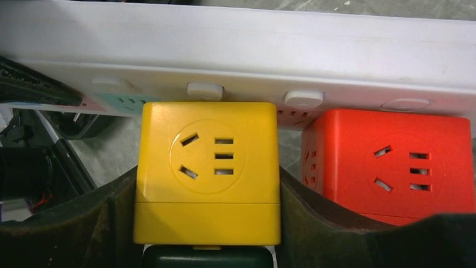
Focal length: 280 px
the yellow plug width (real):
5.7 cm
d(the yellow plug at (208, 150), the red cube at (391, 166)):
7.5 cm
